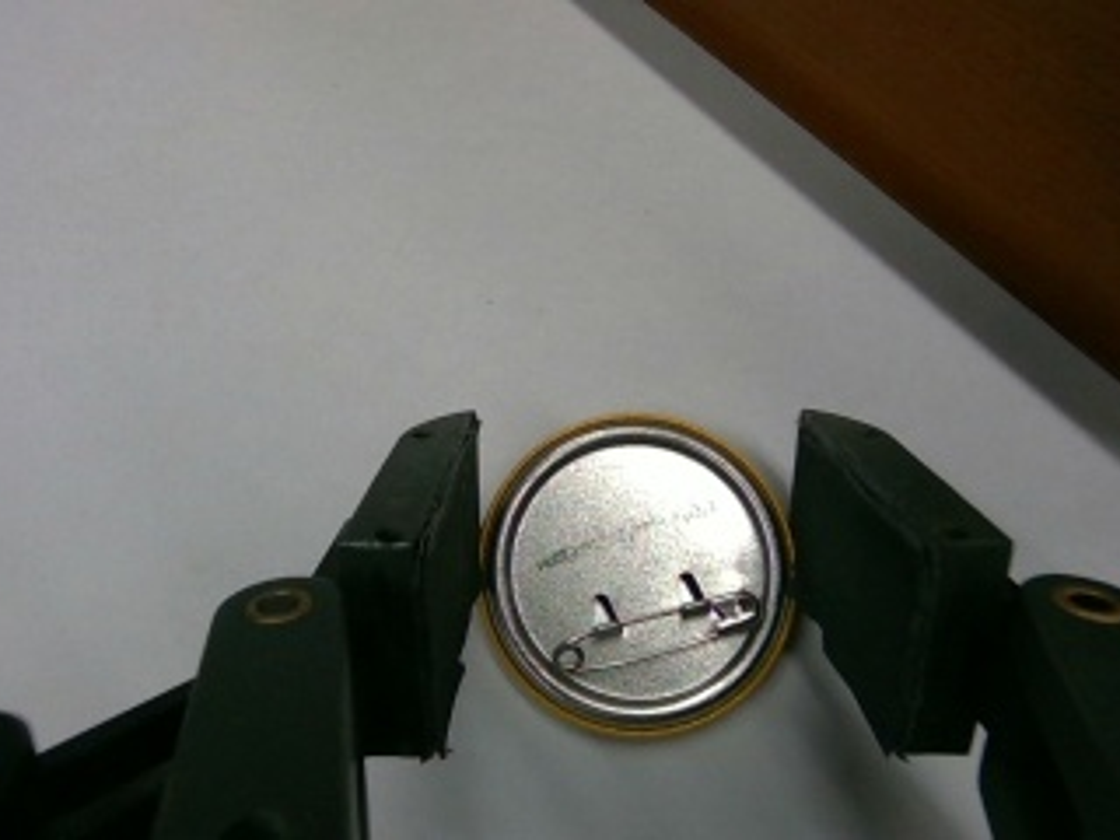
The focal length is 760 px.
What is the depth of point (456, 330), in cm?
12.7
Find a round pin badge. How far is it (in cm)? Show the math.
Position in the image: (631, 537)
Edge pixels: (637, 418), (637, 733)
Apparent span = 733 − 418 = 315 px
Real span ≈ 3.8 cm
Depth = focal length × real span ÷ apparent span = 760 × 3.8 ÷ 315 = 9.2 cm
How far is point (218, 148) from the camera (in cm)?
14.6
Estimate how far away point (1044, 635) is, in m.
0.060
